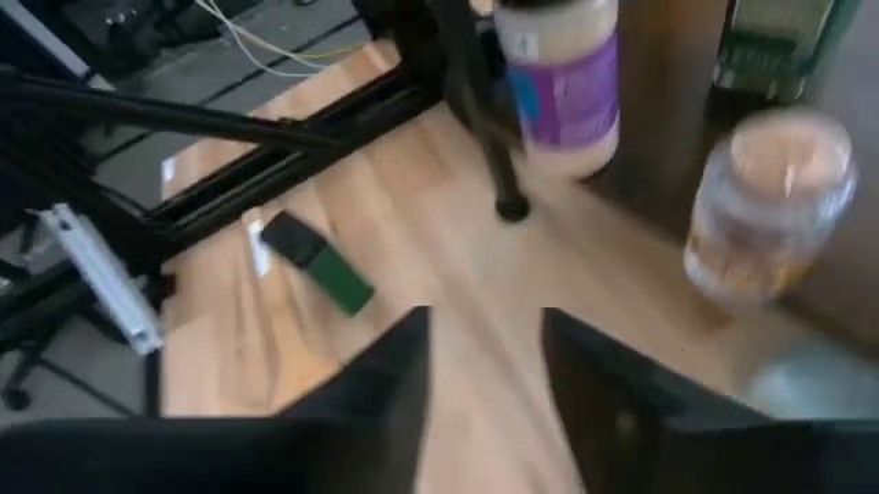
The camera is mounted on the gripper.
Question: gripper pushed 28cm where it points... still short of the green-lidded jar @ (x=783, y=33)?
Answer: no

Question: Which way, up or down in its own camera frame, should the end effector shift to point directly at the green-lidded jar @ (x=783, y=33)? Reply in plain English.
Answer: In the gripper's camera frame, the direction toward the green-lidded jar @ (x=783, y=33) is up.

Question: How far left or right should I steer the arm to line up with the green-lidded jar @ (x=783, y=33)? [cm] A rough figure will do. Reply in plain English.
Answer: The side-to-side move that centers the gripper on the green-lidded jar @ (x=783, y=33) is 14cm to the right.

